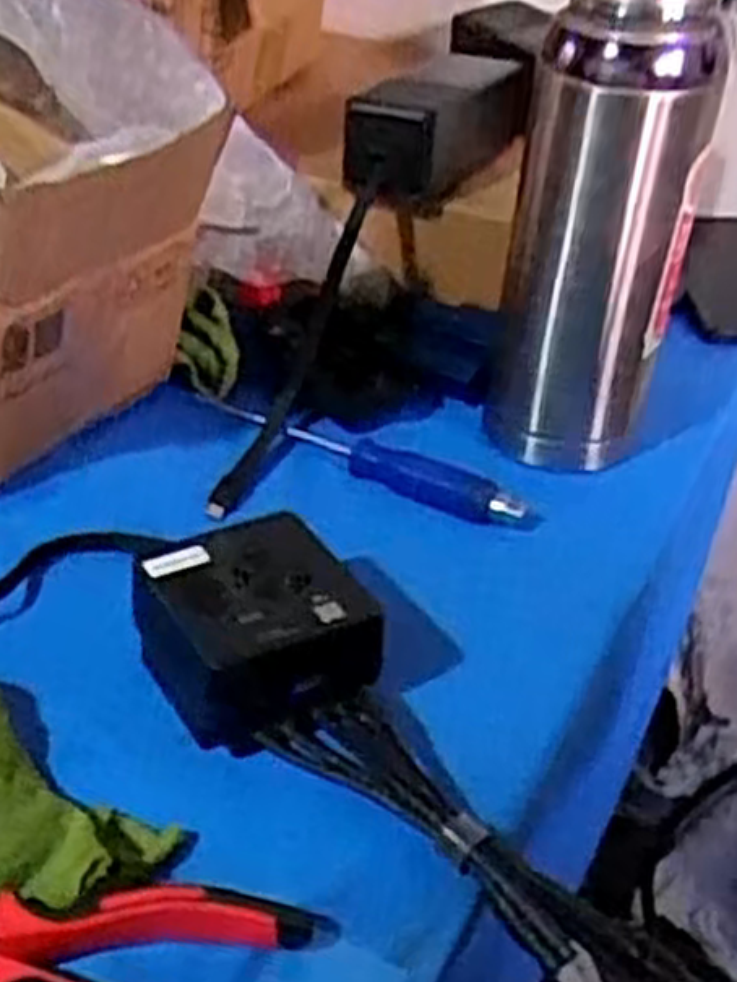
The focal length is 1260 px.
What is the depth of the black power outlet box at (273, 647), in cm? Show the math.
Edges: (152, 677), (353, 572)
Physical size ≈ 8.8 cm
Apparent size = √((353 − 152)² + (677 − 572)²) = 227 px
Distance from the camera = focal length × physical size ÷ apparent size = 1260 × 8.8 ÷ 227 = 48.8 cm
